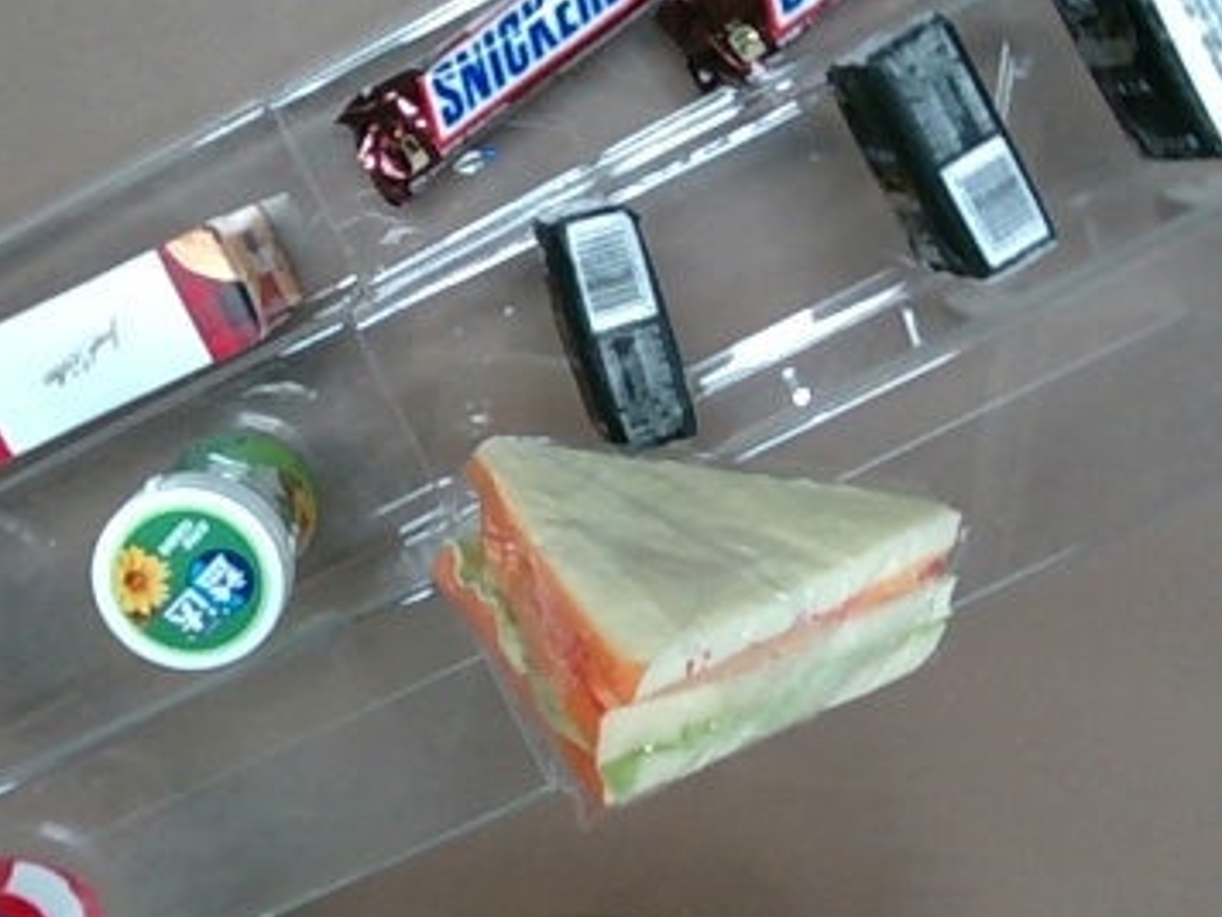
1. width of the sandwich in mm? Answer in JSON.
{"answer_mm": 130}
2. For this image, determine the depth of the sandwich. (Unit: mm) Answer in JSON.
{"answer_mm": 303}
